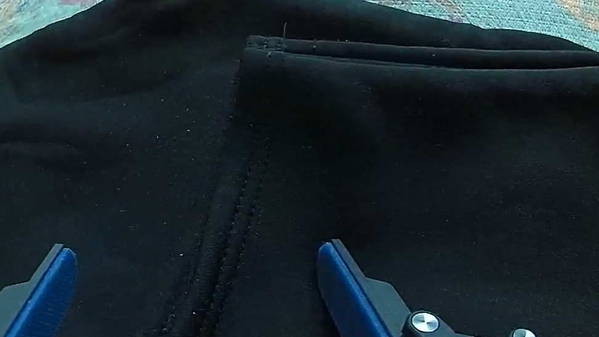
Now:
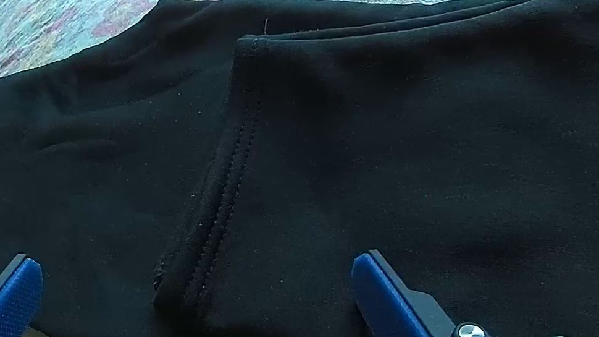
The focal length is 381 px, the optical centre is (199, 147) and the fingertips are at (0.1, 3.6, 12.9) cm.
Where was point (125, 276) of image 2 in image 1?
[97, 336]
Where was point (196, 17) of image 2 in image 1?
out of view
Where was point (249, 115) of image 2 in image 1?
[257, 158]
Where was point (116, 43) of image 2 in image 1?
[87, 20]
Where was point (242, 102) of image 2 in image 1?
[249, 139]
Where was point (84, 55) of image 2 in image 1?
[50, 33]
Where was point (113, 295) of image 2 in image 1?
out of view
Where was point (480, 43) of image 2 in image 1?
[551, 108]
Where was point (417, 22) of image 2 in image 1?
[472, 57]
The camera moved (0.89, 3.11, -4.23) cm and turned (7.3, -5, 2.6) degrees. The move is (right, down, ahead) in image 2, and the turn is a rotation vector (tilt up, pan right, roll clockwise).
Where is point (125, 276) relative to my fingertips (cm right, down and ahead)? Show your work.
Match in image 1: (97, 336)
Lens distortion: too large to triangulate
Estimated depth: about 16.7 cm
Right of the camera: about -3.4 cm
Down from the camera: about 6.0 cm
From the fingertips = (right, down, depth) - fingertips = (-3.4, 6.0, 16.7) - (0.1, 3.6, 12.9) = (-3.5, 2.4, 3.8) cm
If I closed now, would that point be between the fingertips? no
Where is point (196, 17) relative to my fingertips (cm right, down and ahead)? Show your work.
Match in image 1: out of view, so can't triangulate
Estimated depth: about 23.3 cm
Right of the camera: about -0.2 cm
Down from the camera: about -8.3 cm
From the fingertips = (right, down, depth) - fingertips = (-0.2, -8.3, 23.3) - (0.1, 3.6, 12.9) = (-0.3, -11.9, 10.4) cm
If I closed now, would that point be between the fingertips? no
